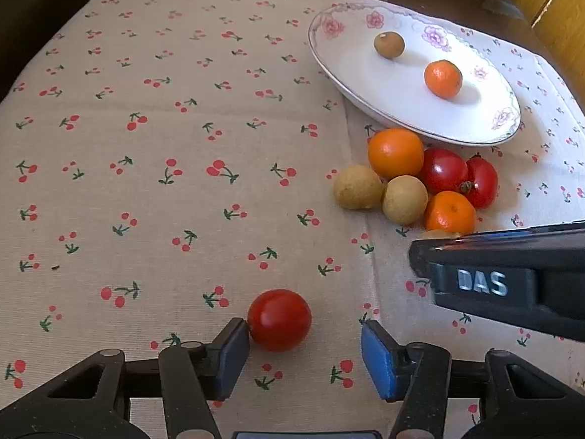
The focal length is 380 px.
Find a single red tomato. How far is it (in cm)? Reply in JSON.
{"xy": [280, 319], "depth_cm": 15.4}
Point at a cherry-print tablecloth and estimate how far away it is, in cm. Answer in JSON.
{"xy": [134, 165], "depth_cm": 19.7}
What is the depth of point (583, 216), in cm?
27.0
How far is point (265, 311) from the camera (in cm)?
15.5
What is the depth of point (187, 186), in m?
0.199
